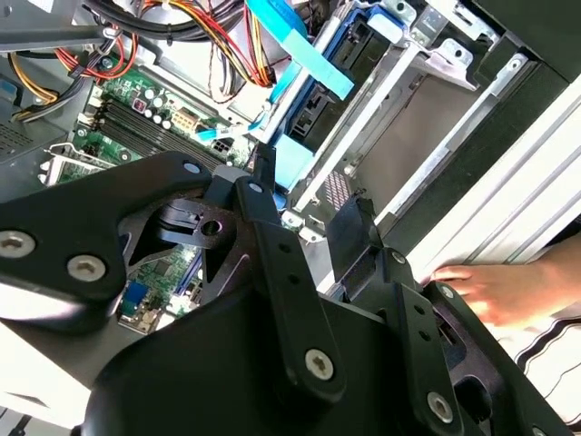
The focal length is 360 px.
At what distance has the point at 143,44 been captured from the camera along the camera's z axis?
1.054 ft

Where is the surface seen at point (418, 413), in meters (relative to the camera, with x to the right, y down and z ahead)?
(0.023, 0.036, 0.065)

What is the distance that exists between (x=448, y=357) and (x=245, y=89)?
0.958ft

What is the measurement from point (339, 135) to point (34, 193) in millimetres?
161

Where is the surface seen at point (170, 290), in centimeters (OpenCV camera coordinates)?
(-14.6, 9.1, 44.1)

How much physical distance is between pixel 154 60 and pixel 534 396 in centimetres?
35.5

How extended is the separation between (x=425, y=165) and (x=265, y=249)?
0.452 ft

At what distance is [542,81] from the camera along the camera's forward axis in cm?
16.5

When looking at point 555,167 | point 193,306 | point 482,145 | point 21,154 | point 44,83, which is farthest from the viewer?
point 193,306

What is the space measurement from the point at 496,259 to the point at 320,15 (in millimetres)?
338

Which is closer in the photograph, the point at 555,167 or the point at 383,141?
the point at 383,141

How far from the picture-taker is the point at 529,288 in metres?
0.403

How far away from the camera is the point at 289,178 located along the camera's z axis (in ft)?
0.689

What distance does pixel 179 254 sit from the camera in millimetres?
417

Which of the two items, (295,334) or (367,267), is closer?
(295,334)

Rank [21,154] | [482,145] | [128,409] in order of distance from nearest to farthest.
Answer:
[128,409]
[482,145]
[21,154]

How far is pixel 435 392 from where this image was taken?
0.071m

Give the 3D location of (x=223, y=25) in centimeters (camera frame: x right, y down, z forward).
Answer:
(-4.9, -14.2, 26.6)

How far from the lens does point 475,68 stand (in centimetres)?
17.0

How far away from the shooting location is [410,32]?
175mm

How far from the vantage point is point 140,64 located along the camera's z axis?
32.9 cm

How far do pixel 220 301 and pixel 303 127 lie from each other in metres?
0.143

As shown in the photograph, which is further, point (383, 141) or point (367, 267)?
point (383, 141)
